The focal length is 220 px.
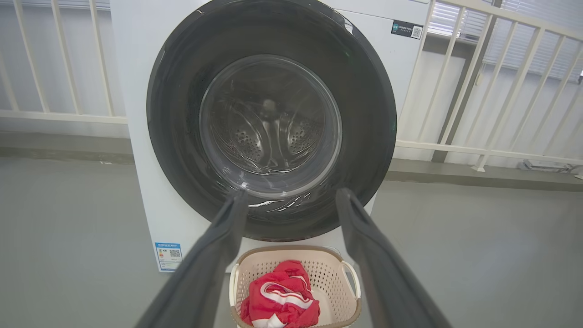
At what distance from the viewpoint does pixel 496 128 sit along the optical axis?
1.615 m

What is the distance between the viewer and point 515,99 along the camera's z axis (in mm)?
1528

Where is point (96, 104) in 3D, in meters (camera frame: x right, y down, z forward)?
(-1.229, -0.454, 1.330)

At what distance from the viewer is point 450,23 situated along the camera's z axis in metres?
1.304

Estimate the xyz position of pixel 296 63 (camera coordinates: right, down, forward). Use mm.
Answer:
(8, -225, 434)

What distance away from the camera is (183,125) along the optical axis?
0.466 metres

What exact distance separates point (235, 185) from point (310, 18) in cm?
38.2

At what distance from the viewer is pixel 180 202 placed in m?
0.559

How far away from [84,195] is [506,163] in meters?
2.879

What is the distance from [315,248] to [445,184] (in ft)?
4.522

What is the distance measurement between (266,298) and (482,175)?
1.867 m

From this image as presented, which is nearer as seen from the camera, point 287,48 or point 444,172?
point 287,48

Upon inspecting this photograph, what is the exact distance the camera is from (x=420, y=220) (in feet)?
3.658

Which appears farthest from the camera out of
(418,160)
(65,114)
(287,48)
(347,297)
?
(418,160)

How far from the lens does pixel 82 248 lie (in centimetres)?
73.3

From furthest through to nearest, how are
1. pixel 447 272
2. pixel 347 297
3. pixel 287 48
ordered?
pixel 447 272, pixel 347 297, pixel 287 48

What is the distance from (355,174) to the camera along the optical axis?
47.7cm

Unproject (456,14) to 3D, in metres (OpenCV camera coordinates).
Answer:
(0.994, -0.989, 1.285)

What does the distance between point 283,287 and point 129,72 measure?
0.588m

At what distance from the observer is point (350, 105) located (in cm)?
44.4

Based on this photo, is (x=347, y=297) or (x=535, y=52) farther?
(x=535, y=52)

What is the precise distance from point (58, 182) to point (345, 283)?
1.440 m
